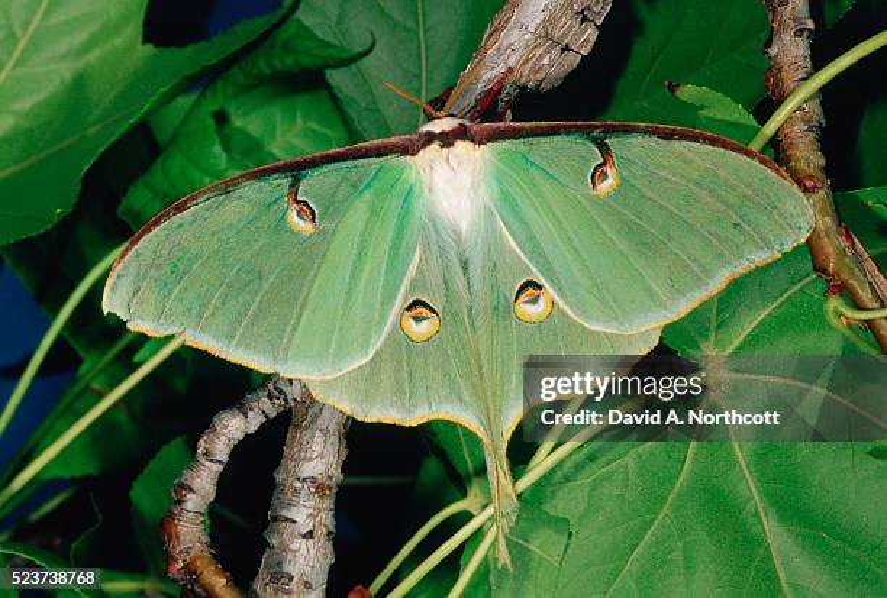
Query: longest dimension the luna moth at (458, 262)
I need it in centimeters. Return JSON.
Result: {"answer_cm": 10.2}
Query: the depth at the luna moth at (458, 262) in centimeters? Return JSON.
Result: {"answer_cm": 21.0}
